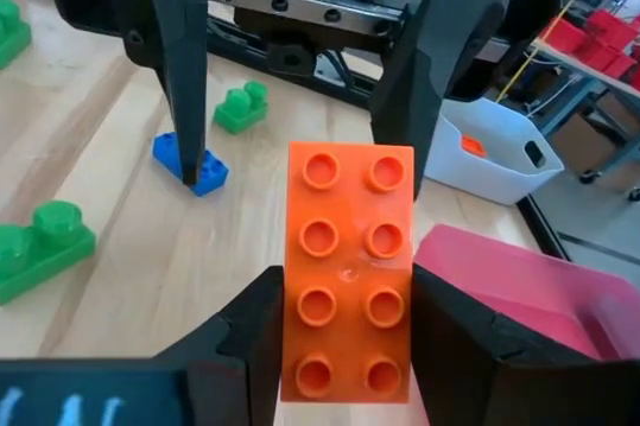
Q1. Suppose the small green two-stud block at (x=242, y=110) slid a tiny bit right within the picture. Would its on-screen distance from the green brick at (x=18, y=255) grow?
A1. yes

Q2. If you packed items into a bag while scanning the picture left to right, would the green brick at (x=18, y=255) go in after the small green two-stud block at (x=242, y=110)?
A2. no

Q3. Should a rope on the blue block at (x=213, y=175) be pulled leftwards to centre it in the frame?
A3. no

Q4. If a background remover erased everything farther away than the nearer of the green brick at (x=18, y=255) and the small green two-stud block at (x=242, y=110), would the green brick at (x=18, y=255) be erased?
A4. no

